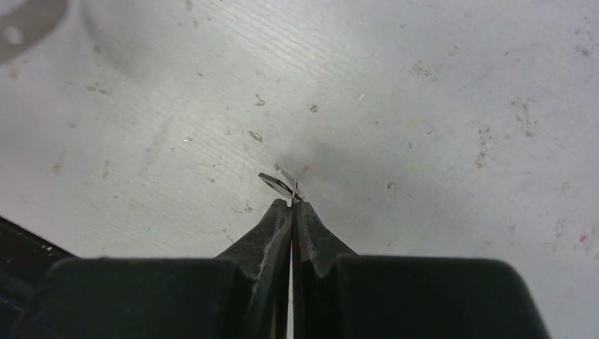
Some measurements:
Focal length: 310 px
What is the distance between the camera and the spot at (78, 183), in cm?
22.6cm
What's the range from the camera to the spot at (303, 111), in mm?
210mm
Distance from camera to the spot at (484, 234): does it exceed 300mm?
nope
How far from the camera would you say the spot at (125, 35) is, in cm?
20.3cm
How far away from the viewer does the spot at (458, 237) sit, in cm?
22.7cm
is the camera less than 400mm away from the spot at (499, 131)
yep
